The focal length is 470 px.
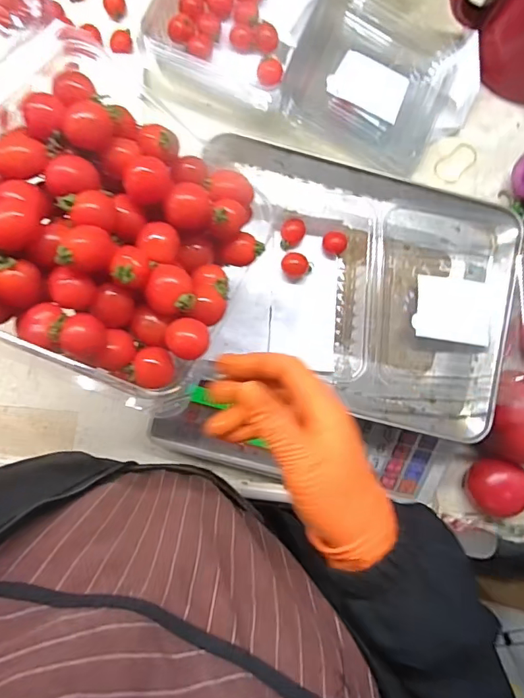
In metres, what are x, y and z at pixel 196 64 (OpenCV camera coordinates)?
(-0.072, -0.318, 0.509)

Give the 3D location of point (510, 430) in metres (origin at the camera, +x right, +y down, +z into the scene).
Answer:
(0.255, 0.083, 0.479)

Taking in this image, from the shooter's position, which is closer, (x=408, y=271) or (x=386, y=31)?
(x=408, y=271)

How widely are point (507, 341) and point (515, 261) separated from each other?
0.261 ft

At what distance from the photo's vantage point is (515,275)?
450 millimetres

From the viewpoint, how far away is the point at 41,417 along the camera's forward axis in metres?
0.528

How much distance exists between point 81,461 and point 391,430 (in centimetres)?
29.4

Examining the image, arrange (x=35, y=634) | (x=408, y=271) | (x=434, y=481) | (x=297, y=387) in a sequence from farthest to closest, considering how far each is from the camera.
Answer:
(x=434, y=481) > (x=408, y=271) > (x=297, y=387) > (x=35, y=634)

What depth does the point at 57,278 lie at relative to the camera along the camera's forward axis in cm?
24.5

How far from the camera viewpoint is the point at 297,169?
457 millimetres

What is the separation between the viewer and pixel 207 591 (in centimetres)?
23.2

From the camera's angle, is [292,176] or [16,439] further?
[16,439]

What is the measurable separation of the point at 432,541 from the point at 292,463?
101mm

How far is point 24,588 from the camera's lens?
0.671ft

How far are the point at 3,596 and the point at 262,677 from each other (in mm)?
111

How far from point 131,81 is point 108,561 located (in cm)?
54.6

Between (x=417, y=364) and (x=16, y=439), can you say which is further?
(x=16, y=439)

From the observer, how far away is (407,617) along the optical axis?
0.260 metres

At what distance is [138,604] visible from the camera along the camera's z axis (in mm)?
209

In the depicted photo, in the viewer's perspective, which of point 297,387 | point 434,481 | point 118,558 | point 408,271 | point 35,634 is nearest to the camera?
point 35,634

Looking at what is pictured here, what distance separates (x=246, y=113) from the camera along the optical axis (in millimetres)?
556

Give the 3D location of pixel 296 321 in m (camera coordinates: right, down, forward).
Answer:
(0.033, -0.026, 0.439)

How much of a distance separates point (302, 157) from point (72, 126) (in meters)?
0.261
